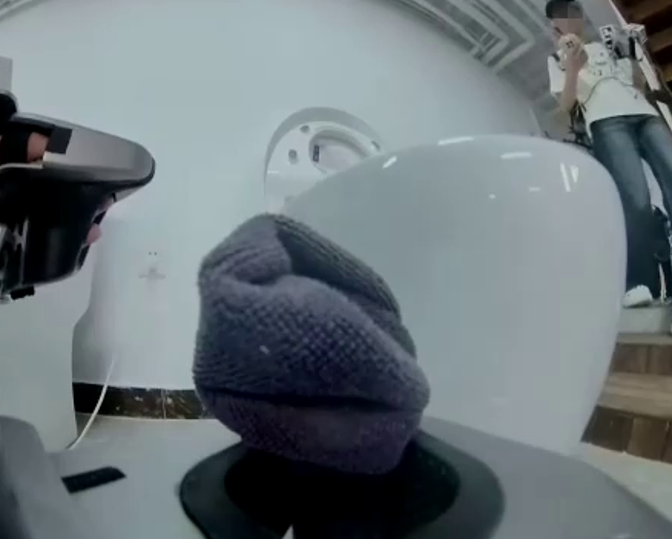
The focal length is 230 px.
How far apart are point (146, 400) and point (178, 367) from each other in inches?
5.72

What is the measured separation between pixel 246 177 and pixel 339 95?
586 mm

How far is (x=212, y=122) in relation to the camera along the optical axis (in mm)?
704

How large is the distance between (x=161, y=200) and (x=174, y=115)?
34.3 cm

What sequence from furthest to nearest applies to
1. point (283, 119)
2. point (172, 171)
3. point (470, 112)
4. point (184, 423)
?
point (470, 112) → point (283, 119) → point (172, 171) → point (184, 423)

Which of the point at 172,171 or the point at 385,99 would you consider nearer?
the point at 172,171

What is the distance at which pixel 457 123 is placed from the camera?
116.8cm

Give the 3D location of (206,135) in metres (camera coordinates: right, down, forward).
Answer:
(-0.435, -0.461, 0.688)

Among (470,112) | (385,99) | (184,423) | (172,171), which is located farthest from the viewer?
(470,112)

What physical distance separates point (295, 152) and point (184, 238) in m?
0.394

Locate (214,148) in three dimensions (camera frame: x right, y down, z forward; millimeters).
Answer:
(-400, -409, 688)

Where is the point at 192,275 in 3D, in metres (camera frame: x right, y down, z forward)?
(-0.407, 0.009, 0.600)

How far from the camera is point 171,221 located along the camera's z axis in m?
0.605

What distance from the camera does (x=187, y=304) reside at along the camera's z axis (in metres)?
0.581

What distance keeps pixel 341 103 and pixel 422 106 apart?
0.497 m

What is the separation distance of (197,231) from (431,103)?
1.335 m

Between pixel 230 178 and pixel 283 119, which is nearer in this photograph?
pixel 230 178

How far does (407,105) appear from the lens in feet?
3.419

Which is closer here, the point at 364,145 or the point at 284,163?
the point at 284,163

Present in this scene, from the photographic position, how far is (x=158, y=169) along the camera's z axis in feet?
2.027

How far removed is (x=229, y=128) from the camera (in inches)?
28.32

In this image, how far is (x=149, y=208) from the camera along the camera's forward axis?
59.0cm

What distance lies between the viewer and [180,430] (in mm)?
447
